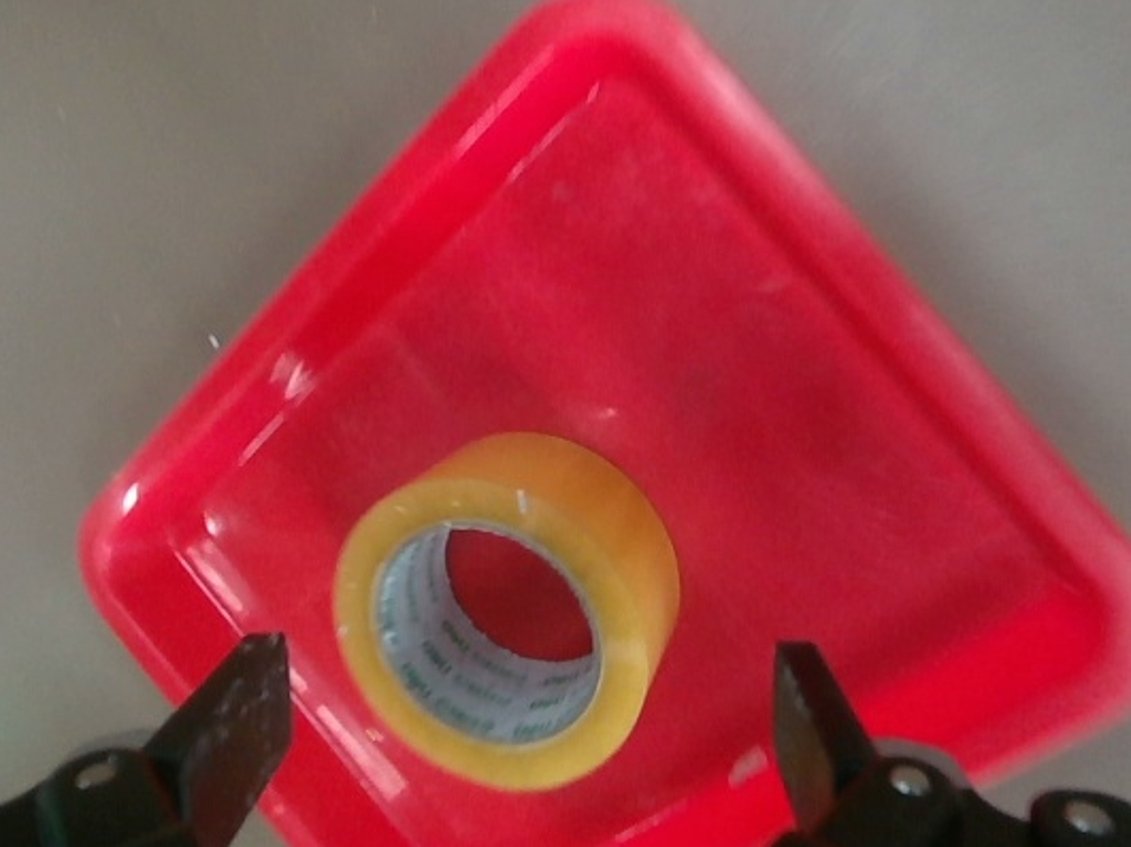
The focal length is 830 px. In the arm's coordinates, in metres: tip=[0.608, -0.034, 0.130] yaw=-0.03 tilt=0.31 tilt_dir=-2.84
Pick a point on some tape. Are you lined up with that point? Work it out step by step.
Tape: at (514, 722)
Going straight down, the gripper lands at: (666, 452)
Offset right in the picture ≈ -0.047 m
Offset up in the picture ≈ -0.091 m
Picture right, in the arm's axes = (cos(yaw), sin(yaw)) = (cos(-0.03), sin(-0.03)) = (1.000, -0.030)
Picture up, in the arm's axes = (-sin(yaw), cos(yaw)) = (0.030, 1.000)
Move = offset right × picture right + offset up × picture up = -0.047 × (1.000, -0.030) + (-0.091) × (0.030, 1.000) = (-0.050, -0.090) m
Goal = tip + move = (0.608, -0.034) + (-0.050, -0.090) = (0.558, -0.124) m
Distance to move = √((-0.050)² + (-0.090)²) = 0.103 m
Lined up (within 0.02 m)? 0.103 ≥ 0.02, so no
